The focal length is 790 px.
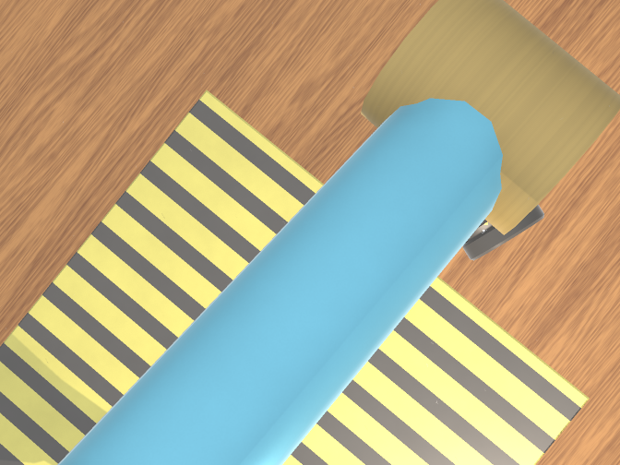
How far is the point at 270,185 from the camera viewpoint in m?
0.903

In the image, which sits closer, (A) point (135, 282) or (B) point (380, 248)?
(B) point (380, 248)

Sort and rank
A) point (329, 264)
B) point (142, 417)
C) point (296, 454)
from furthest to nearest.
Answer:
point (296, 454)
point (329, 264)
point (142, 417)

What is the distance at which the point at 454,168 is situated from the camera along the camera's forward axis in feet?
1.111

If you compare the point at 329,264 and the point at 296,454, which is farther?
the point at 296,454

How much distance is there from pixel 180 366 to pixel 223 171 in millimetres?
622

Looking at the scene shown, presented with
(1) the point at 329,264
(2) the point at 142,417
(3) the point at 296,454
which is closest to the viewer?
(2) the point at 142,417

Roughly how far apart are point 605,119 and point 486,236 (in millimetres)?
251

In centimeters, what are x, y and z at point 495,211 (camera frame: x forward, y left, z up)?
(36.9, -8.7, 1.0)

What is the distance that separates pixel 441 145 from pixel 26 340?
71.9cm

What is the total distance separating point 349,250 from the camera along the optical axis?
319 millimetres

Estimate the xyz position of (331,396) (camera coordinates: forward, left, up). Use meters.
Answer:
(0.320, -0.009, -0.066)

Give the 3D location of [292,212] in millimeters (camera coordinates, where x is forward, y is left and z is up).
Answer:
(899, 20, 22)

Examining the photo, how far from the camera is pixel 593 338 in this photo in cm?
170.9

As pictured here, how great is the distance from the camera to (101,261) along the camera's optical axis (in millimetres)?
921

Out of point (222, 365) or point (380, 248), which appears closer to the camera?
point (222, 365)

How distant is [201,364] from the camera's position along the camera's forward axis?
0.986ft

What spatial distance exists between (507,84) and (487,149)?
0.098 ft

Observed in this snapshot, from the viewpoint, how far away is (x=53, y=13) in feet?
6.169

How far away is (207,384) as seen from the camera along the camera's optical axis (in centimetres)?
29.5

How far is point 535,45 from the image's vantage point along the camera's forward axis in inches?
13.95

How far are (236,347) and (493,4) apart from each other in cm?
19.5

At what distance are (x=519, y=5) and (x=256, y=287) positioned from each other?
161.4cm
